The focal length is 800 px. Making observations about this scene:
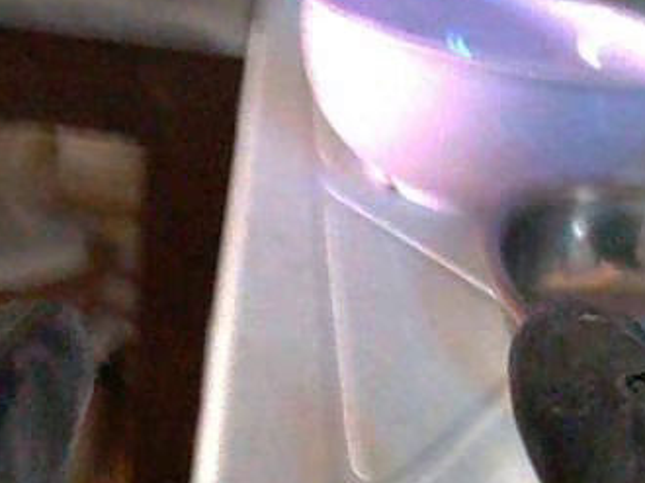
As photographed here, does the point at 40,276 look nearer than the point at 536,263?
No

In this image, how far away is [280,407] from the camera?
20.3 cm

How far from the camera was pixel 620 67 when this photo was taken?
331 mm

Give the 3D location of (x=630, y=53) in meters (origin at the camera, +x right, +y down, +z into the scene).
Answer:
(0.120, -0.073, 0.330)

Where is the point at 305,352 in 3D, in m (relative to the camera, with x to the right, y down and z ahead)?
(-0.005, 0.032, 0.225)

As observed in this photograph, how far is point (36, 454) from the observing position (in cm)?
7.7

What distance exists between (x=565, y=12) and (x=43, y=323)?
312 mm

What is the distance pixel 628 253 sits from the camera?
0.878ft

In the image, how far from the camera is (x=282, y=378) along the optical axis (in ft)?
0.700

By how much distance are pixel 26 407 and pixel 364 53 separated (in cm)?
20.0

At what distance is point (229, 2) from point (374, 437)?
0.394m

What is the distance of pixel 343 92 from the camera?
266 millimetres

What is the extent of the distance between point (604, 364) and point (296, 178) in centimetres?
24.3

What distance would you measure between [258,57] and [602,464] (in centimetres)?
38.9

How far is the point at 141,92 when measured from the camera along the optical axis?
49.7 centimetres

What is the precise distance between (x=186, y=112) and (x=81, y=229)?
1.694 feet

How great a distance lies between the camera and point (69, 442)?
0.296ft

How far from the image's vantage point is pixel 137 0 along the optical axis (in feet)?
1.645

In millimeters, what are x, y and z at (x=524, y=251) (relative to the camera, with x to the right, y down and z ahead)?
(63, 4, 258)

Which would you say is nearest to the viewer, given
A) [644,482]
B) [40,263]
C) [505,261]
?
[644,482]

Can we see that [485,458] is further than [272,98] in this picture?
No

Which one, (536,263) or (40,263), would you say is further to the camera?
(40,263)

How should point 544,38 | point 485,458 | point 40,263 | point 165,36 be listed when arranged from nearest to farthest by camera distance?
point 485,458 → point 544,38 → point 165,36 → point 40,263
